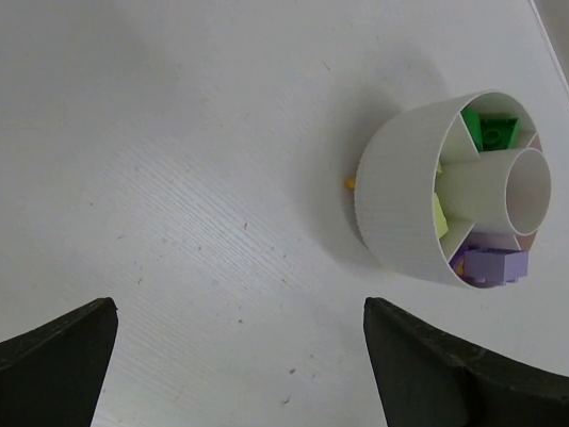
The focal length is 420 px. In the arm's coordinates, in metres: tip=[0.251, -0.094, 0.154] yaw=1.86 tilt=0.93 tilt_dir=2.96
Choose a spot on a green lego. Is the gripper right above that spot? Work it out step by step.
Green lego: at (500, 132)
Where the gripper would land: (130, 270)
Error right in the image ≈ 0.273 m
Error up in the image ≈ 0.099 m
Image right, in the arm's axes = (cos(yaw), sin(yaw)) = (cos(1.86), sin(1.86)) = (-0.285, 0.958)
Image up, in the arm's axes = (-sin(yaw), cos(yaw)) = (-0.958, -0.285)
Move = error right × image right + error up × image up = 0.273 × (-0.285, 0.958) + 0.099 × (-0.958, -0.285) = (-0.173, 0.233) m
New position = tip + move = (0.251, -0.094) + (-0.173, 0.233) = (0.078, 0.139) m
Length of the move = √((-0.173)² + 0.233²) = 0.290 m
Lined up (within 0.02 m)? 0.290 ≥ 0.02, so no
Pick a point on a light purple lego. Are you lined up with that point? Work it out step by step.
Light purple lego: at (500, 266)
Where the gripper would land: (130, 270)
Error right in the image ≈ 0.232 m
Error up in the image ≈ -0.003 m
Image right, in the arm's axes = (cos(yaw), sin(yaw)) = (cos(1.86), sin(1.86)) = (-0.285, 0.958)
Image up, in the arm's axes = (-sin(yaw), cos(yaw)) = (-0.958, -0.285)
Move = error right × image right + error up × image up = 0.232 × (-0.285, 0.958) + (-0.003) × (-0.958, -0.285) = (-0.063, 0.223) m
New position = tip + move = (0.251, -0.094) + (-0.063, 0.223) = (0.188, 0.129) m
Length of the move = √((-0.063)² + 0.223²) = 0.232 m
Lined up (within 0.02 m)? 0.232 ≥ 0.02, so no
